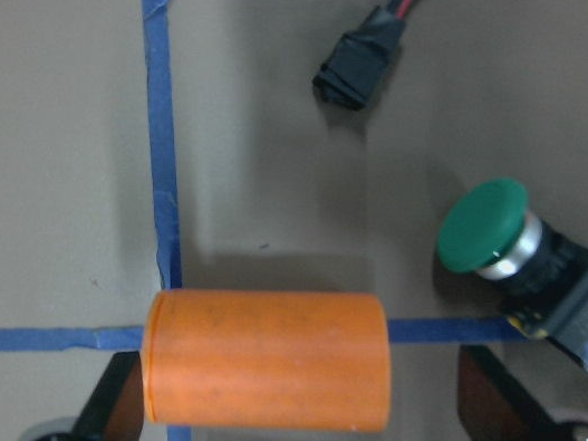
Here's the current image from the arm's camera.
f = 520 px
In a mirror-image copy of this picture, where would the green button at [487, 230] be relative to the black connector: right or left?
Left.
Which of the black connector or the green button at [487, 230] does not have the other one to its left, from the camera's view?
The black connector.
